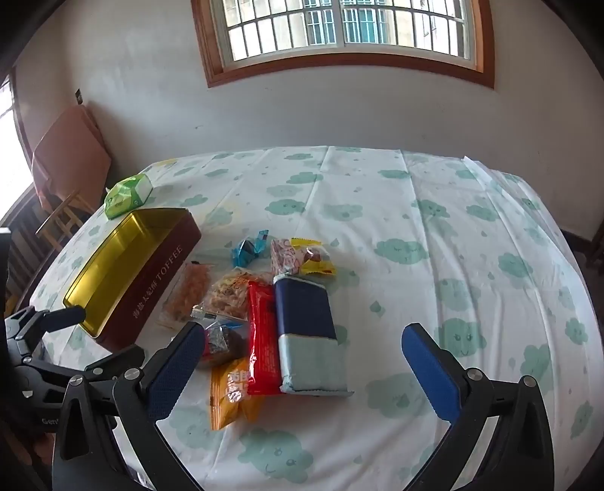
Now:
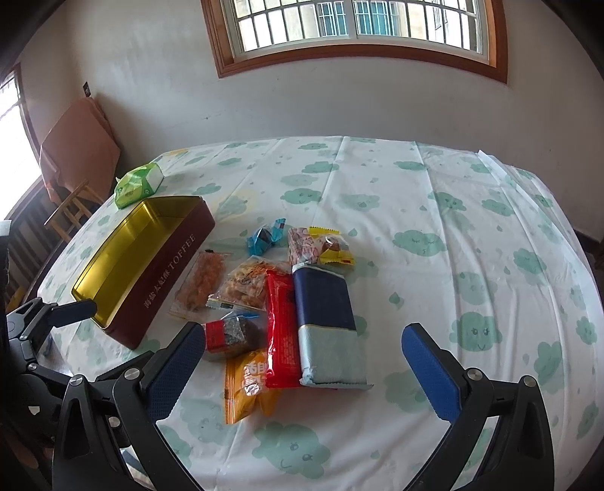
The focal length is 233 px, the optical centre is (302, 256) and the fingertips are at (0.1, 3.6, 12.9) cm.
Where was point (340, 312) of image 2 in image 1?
[320, 321]
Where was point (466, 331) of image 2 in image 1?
[448, 338]
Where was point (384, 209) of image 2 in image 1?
[367, 218]
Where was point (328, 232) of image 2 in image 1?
[310, 243]
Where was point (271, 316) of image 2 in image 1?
[253, 326]
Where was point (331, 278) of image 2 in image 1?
[312, 288]
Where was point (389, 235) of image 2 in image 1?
[371, 245]
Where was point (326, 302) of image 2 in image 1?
[306, 312]
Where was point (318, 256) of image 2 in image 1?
[299, 267]
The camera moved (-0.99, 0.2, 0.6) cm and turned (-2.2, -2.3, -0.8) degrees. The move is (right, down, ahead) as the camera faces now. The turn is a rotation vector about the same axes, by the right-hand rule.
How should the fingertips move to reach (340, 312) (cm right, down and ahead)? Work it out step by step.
Same point in image 1: (320, 321)
Lens distortion: small
Corrected for the turn = (320, 321) rotated by (2.2, 2.3, 0.8) degrees = (328, 312)
Disparity in x = 328 - 340 = -12 px
Pixels from centre = 328 - 302 = 26 px
Depth = (focal length · move right - pixels from centre · move ahead) / disparity = (233 · (-0.99) - 26 · 0.6) / (-12) = (-230.67 - 15.6) / (-12) = -246.27 / (-12) = 20.5 cm
Right of the camera ≈ 3.4 cm
Down from the camera ≈ 5.1 cm
Offset = (right, down, depth) - fingertips = (3.4, 5.1, 20.5) - (0.1, 3.6, 12.9) = (3.3, 1.5, 7.6) cm
Between the fingers? no
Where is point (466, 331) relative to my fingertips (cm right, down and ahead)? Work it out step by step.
Same point in image 1: (448, 338)
Lens distortion: too large to triangulate
Depth by eye ≈ 18.0 cm
Right of the camera ≈ 16.1 cm
Down from the camera ≈ 7.5 cm
Offset = (right, down, depth) - fingertips = (16.1, 7.5, 18.0) - (0.1, 3.6, 12.9) = (16.0, 3.9, 5.1) cm
Between the fingers? no
